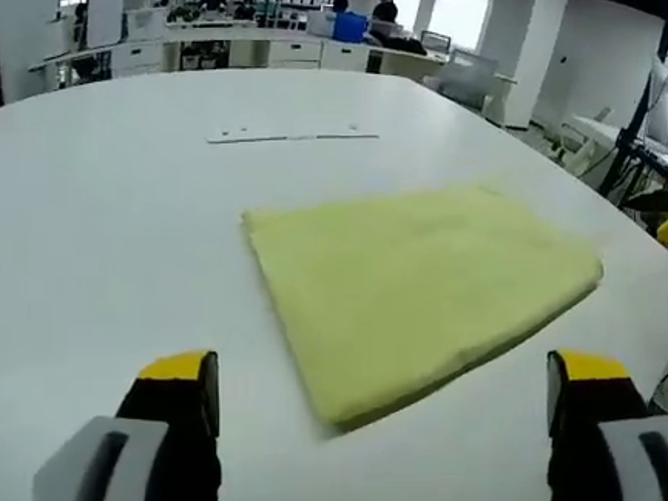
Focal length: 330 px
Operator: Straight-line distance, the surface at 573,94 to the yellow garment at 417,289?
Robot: approximately 5051 millimeters
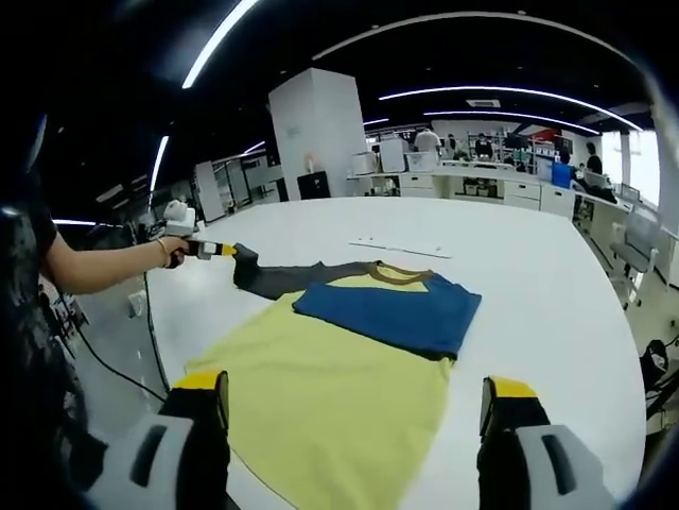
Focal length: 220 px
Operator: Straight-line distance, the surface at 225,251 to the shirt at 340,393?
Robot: approximately 386 millimeters
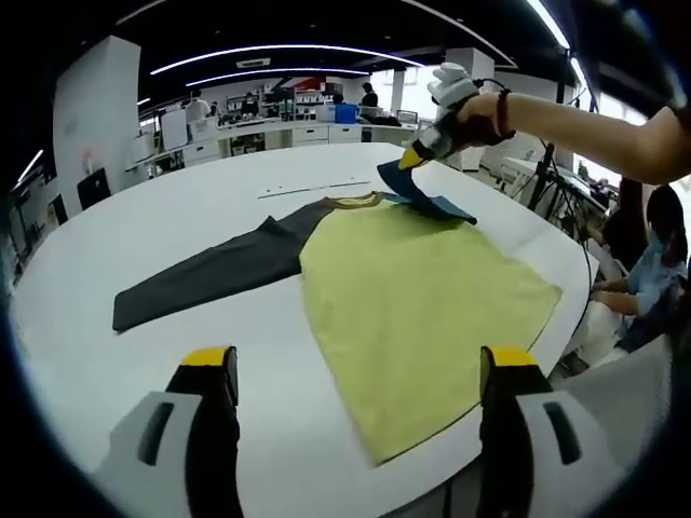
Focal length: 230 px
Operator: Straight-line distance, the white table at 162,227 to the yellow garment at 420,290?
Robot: approximately 532 millimeters
